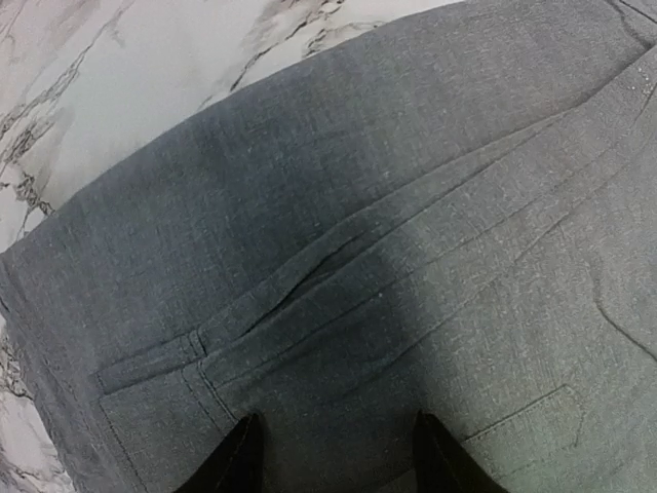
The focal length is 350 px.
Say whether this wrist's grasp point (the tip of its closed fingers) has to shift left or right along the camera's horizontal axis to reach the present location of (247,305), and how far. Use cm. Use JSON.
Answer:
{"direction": "left", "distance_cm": 2.5}

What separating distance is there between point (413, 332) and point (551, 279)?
0.142ft

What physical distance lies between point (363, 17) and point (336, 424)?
127 mm

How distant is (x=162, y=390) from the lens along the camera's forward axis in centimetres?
9.6

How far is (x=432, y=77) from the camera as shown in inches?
3.51

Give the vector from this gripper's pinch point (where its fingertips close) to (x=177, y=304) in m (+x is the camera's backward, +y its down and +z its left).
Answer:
(-0.005, -0.038, 0.049)

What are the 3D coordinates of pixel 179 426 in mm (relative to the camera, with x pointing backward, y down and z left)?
(-95, 56, 50)

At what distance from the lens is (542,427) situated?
3.31 inches

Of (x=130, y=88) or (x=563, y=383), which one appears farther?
(x=130, y=88)

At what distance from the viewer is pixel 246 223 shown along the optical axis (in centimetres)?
9.6

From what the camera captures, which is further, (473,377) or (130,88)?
(130,88)

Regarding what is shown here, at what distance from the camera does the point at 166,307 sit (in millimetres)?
98

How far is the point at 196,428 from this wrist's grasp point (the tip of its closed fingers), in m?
0.045

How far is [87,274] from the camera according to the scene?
10.4 centimetres

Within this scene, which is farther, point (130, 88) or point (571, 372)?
point (130, 88)

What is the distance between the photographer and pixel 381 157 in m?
0.091

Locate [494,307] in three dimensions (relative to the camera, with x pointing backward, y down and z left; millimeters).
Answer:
(-87, 15, -44)

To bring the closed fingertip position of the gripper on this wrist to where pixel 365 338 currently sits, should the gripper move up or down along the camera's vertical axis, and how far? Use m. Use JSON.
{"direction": "up", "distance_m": 0.030}

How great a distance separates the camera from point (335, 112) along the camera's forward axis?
0.305 ft

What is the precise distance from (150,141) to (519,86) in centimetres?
12.3

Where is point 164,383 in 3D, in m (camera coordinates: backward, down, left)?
(-0.096, 0.042, 0.054)

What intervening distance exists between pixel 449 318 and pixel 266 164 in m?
0.067

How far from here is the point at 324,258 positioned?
93 mm

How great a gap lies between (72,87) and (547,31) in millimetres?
193

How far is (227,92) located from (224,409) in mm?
100
